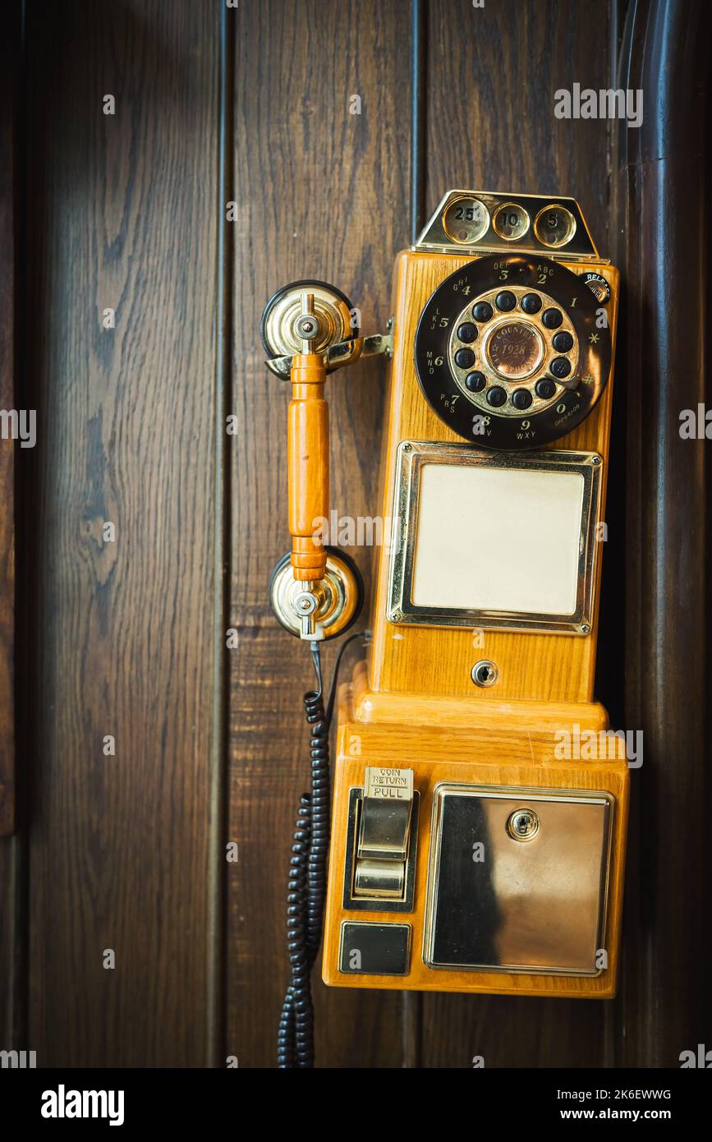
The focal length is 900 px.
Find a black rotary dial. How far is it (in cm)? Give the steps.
Position in the image: (513, 351)
Edges: (431, 407), (594, 296)
Apparent size = sqrt((594 - 431)^2 + (407 - 296)^2) = 197 px
Actual size ≈ 11.4 cm
Distance = focal length * actual size / apparent size = 900 * 11.4 / 197 = 52.1 cm
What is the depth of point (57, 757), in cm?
67.4
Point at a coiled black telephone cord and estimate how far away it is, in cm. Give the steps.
Position in the image: (308, 875)
Edges: (291, 1066), (319, 646)
Apparent size = sqrt((319 - 291)^2 + (1066 - 646)^2) = 421 px
Actual size ≈ 28.0 cm
Distance = focal length * actual size / apparent size = 900 * 28.0 / 421 = 59.9 cm
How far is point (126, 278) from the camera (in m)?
0.662
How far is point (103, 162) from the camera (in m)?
0.661
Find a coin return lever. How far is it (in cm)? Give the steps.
Position in the image: (383, 834)
Edges: (378, 898), (389, 769)
Apparent size = sqrt((389 - 378)^2 + (898 - 769)^2) = 129 px
Actual size ≈ 7.5 cm
Distance = focal length * actual size / apparent size = 900 * 7.5 / 129 = 52.3 cm
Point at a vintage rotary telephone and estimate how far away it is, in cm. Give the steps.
Position in the image: (461, 623)
Edges: (447, 986), (475, 191)
Apparent size = sqrt((475 - 447)^2 + (986 - 191)^2) = 795 px
Actual size ≈ 47.1 cm
Distance = focal length * actual size / apparent size = 900 * 47.1 / 795 = 53.3 cm
